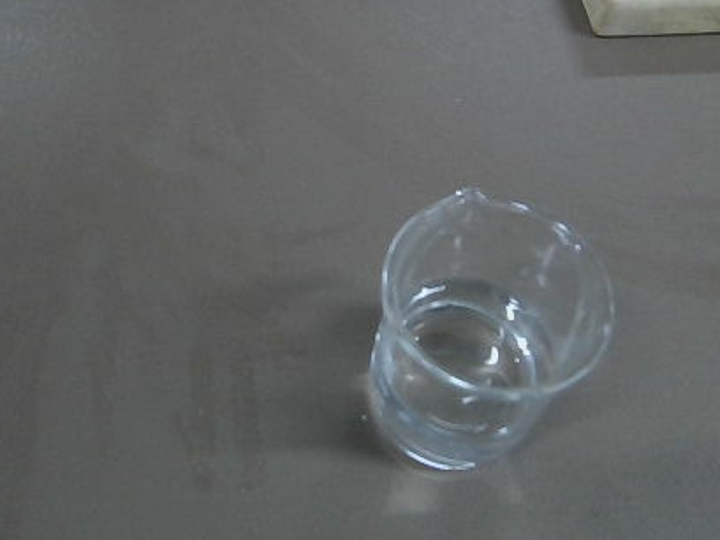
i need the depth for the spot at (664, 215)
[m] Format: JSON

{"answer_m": 0.267}

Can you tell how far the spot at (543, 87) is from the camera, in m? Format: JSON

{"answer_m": 0.290}

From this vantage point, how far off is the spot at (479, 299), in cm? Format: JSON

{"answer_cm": 24.5}

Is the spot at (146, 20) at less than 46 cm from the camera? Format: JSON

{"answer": true}

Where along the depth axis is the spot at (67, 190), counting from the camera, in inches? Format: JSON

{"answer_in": 9.9}

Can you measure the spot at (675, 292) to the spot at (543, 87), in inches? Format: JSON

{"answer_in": 3.4}

